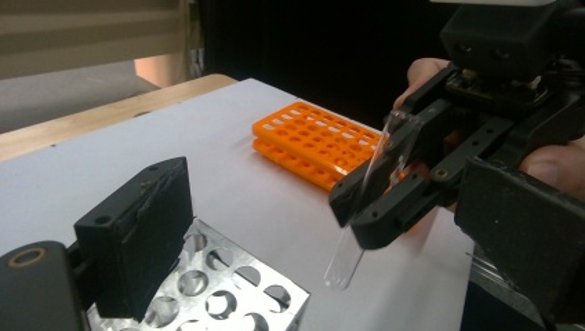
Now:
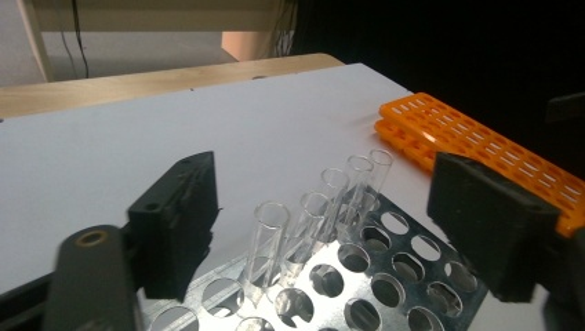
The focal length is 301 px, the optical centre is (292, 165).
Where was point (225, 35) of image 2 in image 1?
[137, 62]
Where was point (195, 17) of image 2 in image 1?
[95, 50]
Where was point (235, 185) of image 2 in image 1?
hidden
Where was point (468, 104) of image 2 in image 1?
[374, 93]
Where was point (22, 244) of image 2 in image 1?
out of view
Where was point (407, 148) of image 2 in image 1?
[283, 161]
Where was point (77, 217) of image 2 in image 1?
out of view
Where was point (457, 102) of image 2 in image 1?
[365, 93]
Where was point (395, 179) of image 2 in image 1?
[273, 195]
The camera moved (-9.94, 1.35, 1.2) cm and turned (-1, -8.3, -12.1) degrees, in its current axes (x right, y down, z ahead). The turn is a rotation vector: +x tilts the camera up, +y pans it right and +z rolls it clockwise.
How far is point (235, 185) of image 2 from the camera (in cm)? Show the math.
Same point in image 1: hidden, so can't triangulate
Depth ≈ 29.4 cm
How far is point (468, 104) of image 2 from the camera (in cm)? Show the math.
Same point in image 1: (374, 93)
Lens distortion: small
Without the rotation = (374, 93) rotated by (1, 8.3, 12.1) degrees = (438, 108)
Shift in x = 438 - 468 = -30 px
Pixels from centre = 438 - 292 = 146 px
Depth = (focal length × move right - pixels from centre × move ahead) / shift = (301 × (-9.94) - 146 × 1.2) / (-30) = (-2991.94 - 175.2) / (-30) = -3167.14 / (-30) = 105.6 cm
